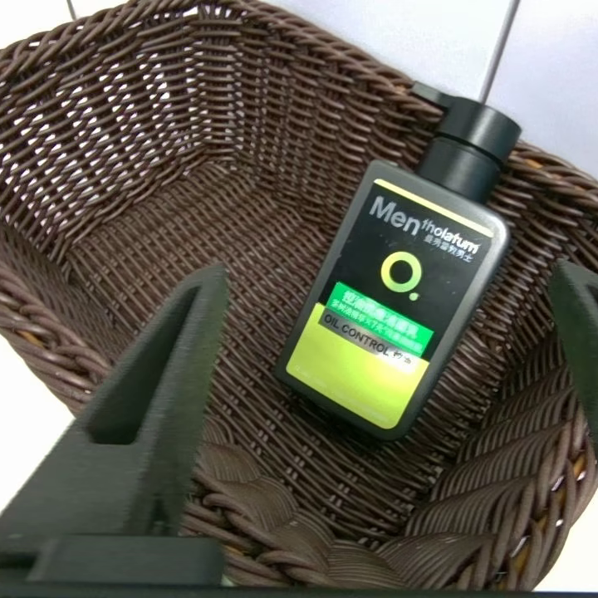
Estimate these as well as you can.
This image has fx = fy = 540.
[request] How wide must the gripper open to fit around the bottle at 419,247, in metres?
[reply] 0.062 metres
